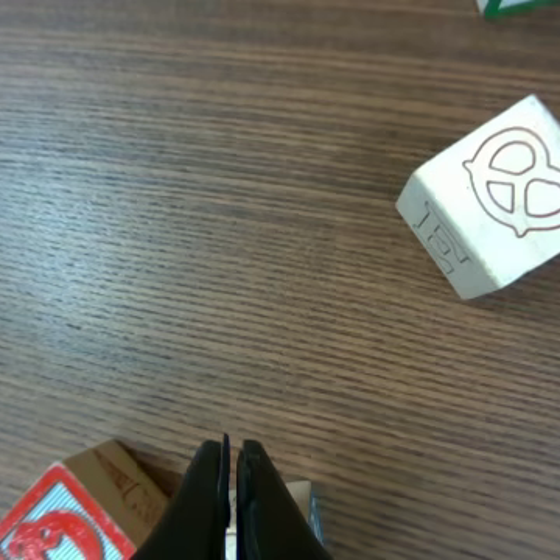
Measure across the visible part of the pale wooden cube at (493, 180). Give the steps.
Physical size: about 3.0 cm
Edge pixels: (465, 138), (546, 260)
Apparent size = sqrt((546 - 465)^2 + (260 - 138)^2) = 146 px
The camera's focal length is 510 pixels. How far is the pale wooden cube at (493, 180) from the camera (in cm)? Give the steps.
Distance from the camera = focal length * physical size / apparent size = 510 * 3.0 / 146 = 10.5 cm
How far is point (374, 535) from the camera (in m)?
0.128
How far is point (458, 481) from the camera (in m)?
0.126
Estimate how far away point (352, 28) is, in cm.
14.6
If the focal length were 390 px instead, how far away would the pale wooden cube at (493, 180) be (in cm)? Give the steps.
Distance from the camera = focal length * physical size / apparent size = 390 * 3.0 / 146 = 8.0 cm
